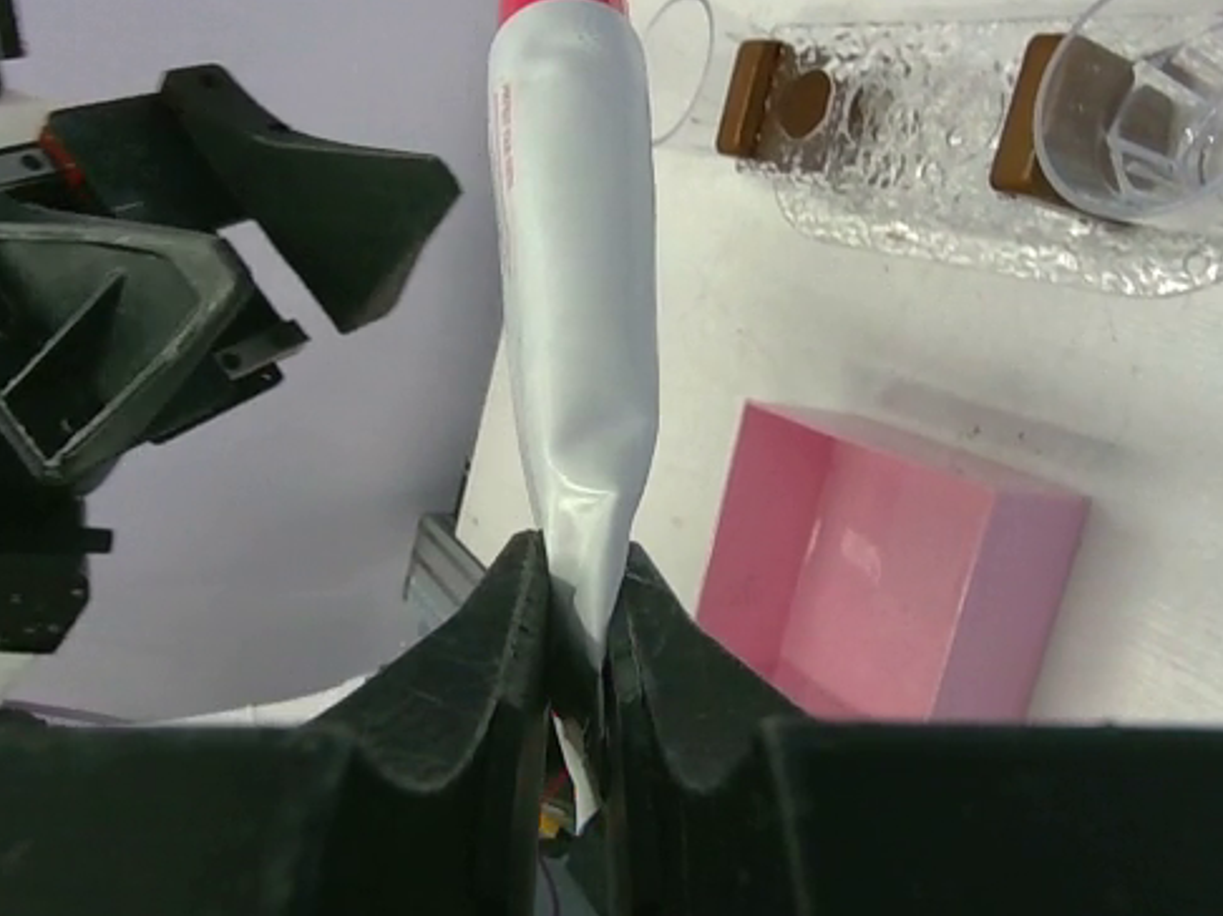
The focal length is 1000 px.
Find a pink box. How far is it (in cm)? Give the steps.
Location: (887, 575)
Endpoints: (717, 530), (1047, 629)
Size in the image = √((1047 − 717)² + (629 − 530)²) = 345 px
Actual size ≈ 16.2 cm
Distance from the camera = focal length × actual size / size in the image = 1000 × 16.2 / 345 = 47.0 cm
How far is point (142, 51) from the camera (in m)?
0.71
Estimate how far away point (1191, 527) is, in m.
0.39
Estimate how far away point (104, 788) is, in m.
0.03
